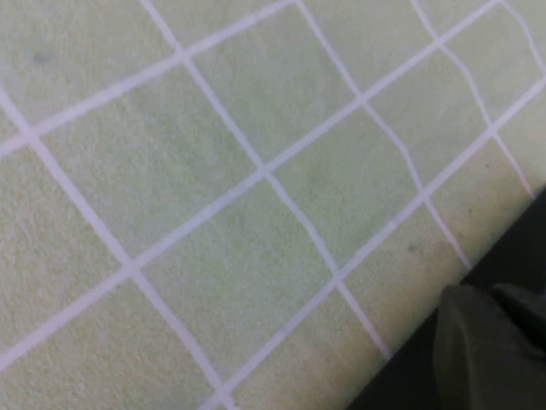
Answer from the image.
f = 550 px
Comparing the surface at (x=126, y=236) with the surface at (x=439, y=133), the nearer to the camera is the surface at (x=126, y=236).
As the crow flies, the surface at (x=439, y=133) to the surface at (x=126, y=236) is 0.12 m.
Looking through the camera, the surface at (x=472, y=375) is about 0.07 m away.
As far as I can tell, the surface at (x=450, y=391) is 0.07 m from the camera.
Checking the surface at (x=358, y=23) against the surface at (x=209, y=61), the one with less depth is the surface at (x=209, y=61).
A straight line from the surface at (x=49, y=14) to the surface at (x=472, y=375) would be 0.13 m long.
In this image, the depth of the surface at (x=49, y=14) is roughly 0.14 m.
